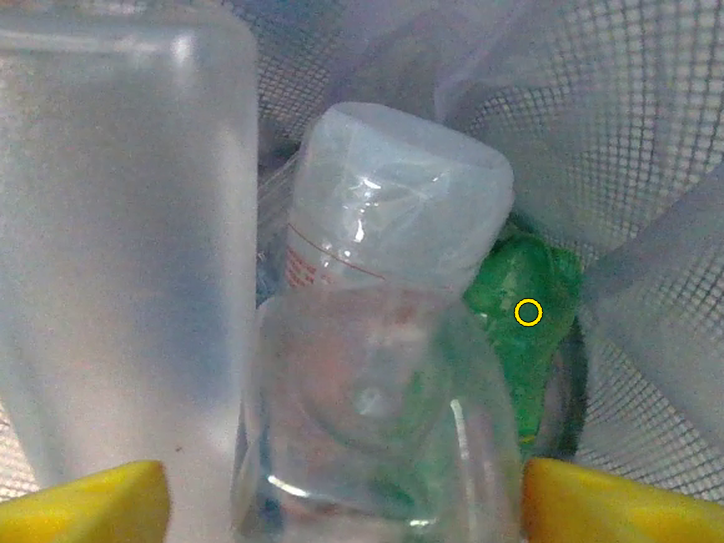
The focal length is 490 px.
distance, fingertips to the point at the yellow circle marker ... 5 inches
